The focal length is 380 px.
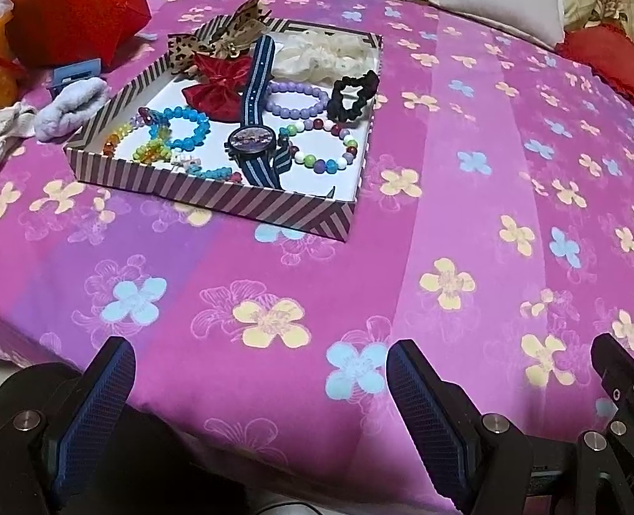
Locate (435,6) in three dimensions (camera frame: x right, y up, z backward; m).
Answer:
(0.355, 0.677, -0.860)

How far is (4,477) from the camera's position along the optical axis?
0.045 metres

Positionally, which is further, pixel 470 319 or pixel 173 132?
pixel 173 132

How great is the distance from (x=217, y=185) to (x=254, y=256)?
0.171 feet

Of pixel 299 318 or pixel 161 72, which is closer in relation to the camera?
pixel 299 318

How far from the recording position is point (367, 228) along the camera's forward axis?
0.272 metres

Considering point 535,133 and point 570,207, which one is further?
point 535,133

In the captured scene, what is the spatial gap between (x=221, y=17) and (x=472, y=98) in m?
0.347

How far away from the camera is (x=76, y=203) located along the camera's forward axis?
0.256 m

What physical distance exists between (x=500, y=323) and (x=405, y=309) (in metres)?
0.070

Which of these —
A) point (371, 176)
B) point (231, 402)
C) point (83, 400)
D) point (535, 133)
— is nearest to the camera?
point (83, 400)

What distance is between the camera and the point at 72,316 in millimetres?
201

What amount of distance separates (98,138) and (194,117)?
9.1 cm

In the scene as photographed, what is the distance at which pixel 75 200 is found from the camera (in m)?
0.259

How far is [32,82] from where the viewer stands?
0.380 m

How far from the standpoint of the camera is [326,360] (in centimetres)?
20.8

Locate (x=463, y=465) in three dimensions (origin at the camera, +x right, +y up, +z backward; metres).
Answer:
(0.033, -0.044, -0.069)

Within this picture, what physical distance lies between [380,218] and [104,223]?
0.667 feet

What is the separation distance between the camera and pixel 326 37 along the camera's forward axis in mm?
411

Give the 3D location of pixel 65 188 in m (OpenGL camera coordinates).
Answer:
(-0.207, 0.058, -0.265)

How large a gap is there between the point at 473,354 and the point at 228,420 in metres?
0.150

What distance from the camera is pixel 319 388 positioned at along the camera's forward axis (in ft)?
0.650

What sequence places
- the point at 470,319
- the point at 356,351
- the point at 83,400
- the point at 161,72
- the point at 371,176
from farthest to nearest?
the point at 161,72 > the point at 371,176 > the point at 470,319 > the point at 356,351 > the point at 83,400
